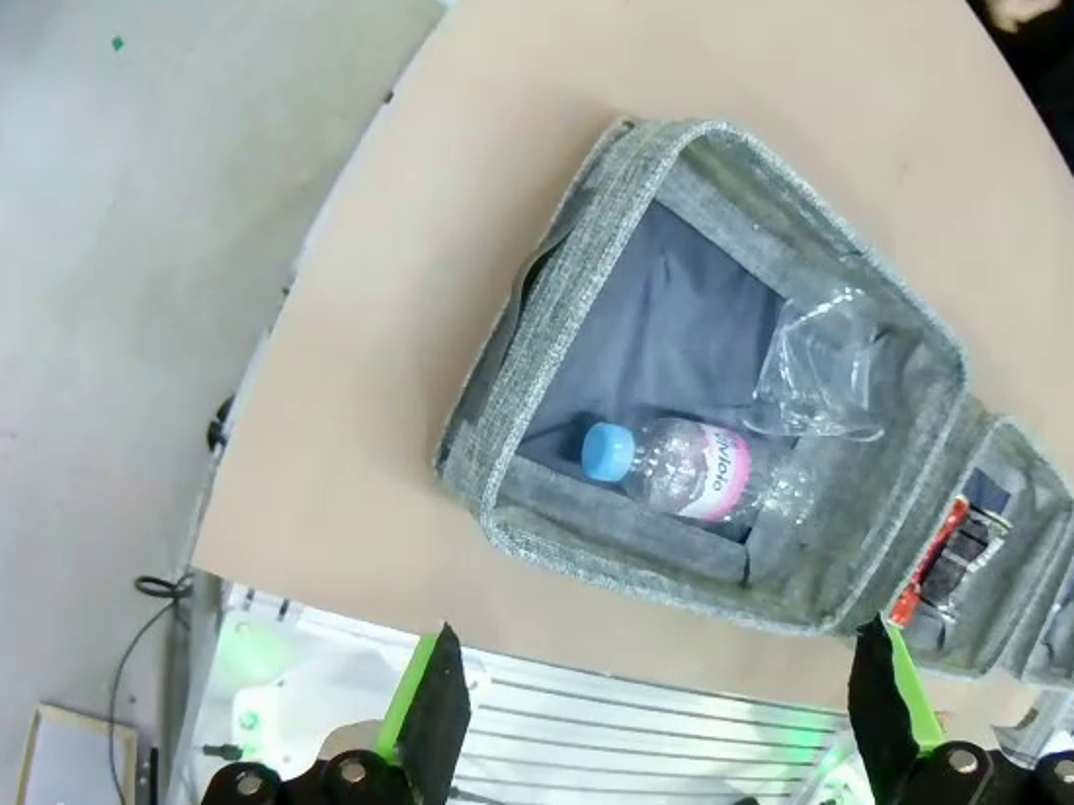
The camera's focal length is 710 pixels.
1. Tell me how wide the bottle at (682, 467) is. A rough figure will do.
Approximately 6 cm.
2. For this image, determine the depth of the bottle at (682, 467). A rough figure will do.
Approximately 42 cm.
